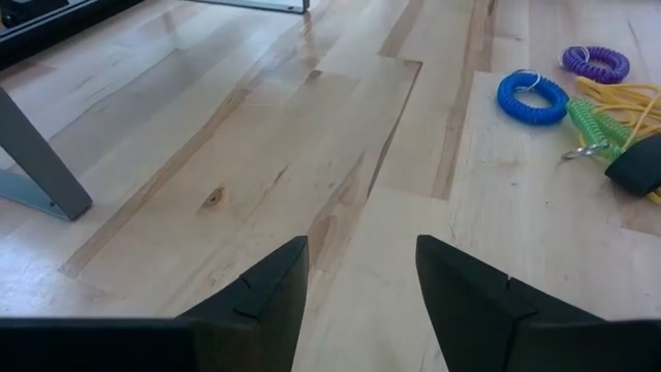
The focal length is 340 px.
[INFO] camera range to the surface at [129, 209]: 18.7cm.
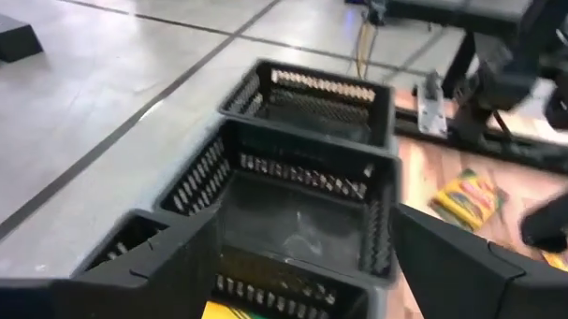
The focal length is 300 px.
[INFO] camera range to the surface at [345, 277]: 16.3cm.
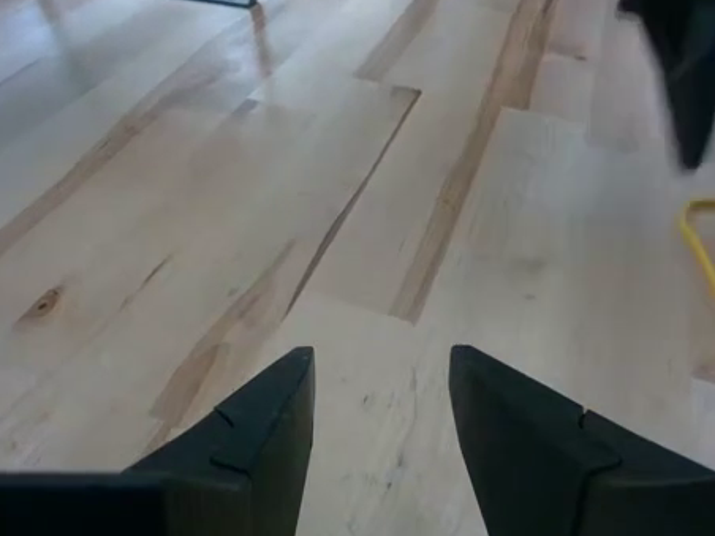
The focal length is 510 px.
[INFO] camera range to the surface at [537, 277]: 19.1cm.
